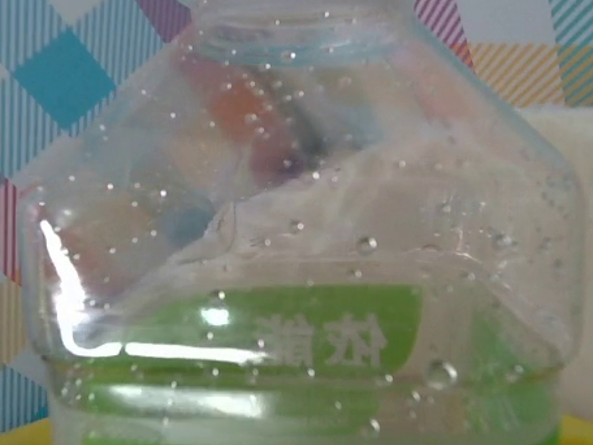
Work out how far pixel (124, 26) is from the camera's viewpoint. (Unit: inches) -> 25 in
How far into the scene is pixel (50, 20), counting from the camera in inches? -> 23 in
What is the depth value of pixel (588, 173) in inches? -> 8 in
What's the 3D distance pixel (548, 39) to pixel (9, 413) in inches? -> 30 in
Figure out whether pixel (585, 159) or pixel (9, 413) is nearer the camera. -> pixel (585, 159)
